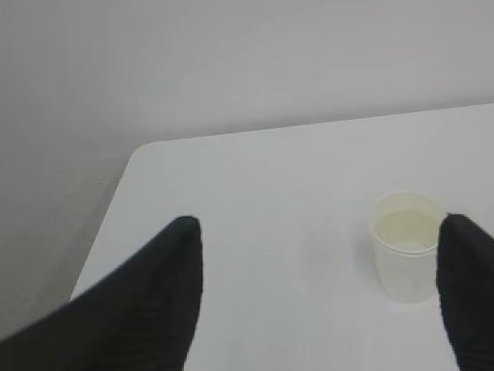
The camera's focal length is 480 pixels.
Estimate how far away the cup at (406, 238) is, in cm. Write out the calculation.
True span ≈ 10.0 cm
Endpoints: (397, 300), (413, 192)
Span in the image = √((413 - 397)² + (300 - 192)²) = 109 px
Depth = focal length × true span / span in the image = 480 × 10.0 / 109 = 44.0 cm
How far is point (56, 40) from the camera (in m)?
0.629
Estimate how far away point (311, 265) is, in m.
0.502
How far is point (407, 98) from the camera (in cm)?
70.6
